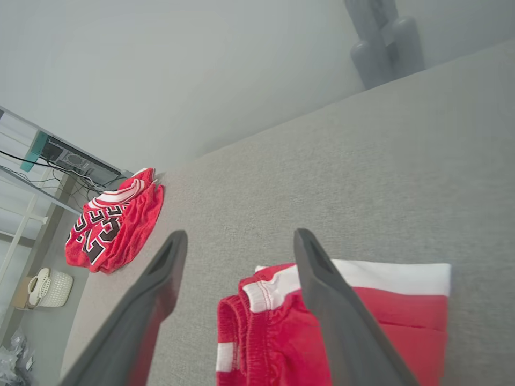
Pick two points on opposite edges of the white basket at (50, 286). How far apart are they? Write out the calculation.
Physical size ≈ 18.4 cm
Opposite edges: (50, 306), (51, 269)
Size in pixels = sqrt((51 - 50)^2 + (306 - 269)^2) = 37 px
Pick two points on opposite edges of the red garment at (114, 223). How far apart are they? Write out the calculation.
Physical size ≈ 21.7 cm
Opposite edges: (90, 271), (143, 169)
Size in pixels = sqrt((143 - 90)^2 + (271 - 169)^2) = 115 px
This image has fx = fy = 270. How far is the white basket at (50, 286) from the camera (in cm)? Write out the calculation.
Depth = focal length * physical size / size in pixels = 270 * 18.4 / 37 = 134.3 cm
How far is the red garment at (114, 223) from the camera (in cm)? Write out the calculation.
Depth = focal length * physical size / size in pixels = 270 * 21.7 / 115 = 50.9 cm
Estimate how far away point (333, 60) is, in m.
0.539
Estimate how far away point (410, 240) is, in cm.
20.3
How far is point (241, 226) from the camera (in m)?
0.322
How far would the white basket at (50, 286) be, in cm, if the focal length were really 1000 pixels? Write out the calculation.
Depth = focal length * physical size / size in pixels = 1000 * 18.4 / 37 = 497.3 cm
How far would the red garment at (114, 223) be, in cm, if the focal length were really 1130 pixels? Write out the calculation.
Depth = focal length * physical size / size in pixels = 1130 * 21.7 / 115 = 213.2 cm
